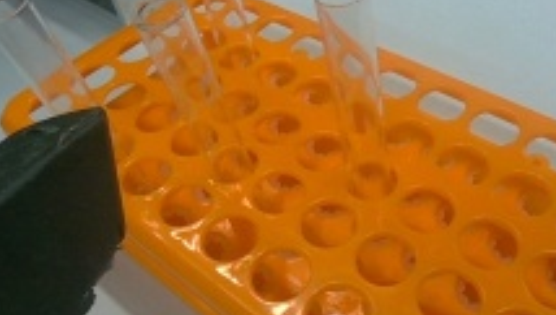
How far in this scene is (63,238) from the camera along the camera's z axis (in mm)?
76

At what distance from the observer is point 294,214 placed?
7.37 inches

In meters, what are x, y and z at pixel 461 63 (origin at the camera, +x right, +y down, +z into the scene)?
(0.100, -0.051, 0.297)

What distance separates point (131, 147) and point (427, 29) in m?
0.186

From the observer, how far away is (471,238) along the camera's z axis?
0.173m

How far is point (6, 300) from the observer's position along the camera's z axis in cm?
6.6

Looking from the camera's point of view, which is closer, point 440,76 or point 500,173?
point 500,173

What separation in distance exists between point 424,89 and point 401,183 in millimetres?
48

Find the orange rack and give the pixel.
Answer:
[419,313]

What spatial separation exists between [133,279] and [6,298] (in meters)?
0.182

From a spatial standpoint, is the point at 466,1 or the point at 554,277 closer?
the point at 554,277

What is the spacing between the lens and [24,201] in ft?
0.227

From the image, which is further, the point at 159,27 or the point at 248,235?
the point at 248,235

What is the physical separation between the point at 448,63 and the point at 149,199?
179mm

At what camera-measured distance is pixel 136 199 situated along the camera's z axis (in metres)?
0.204

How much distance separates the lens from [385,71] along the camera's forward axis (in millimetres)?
229

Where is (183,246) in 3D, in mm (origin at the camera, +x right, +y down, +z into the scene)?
(-29, 28, 188)

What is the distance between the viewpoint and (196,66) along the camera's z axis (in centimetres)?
17.0
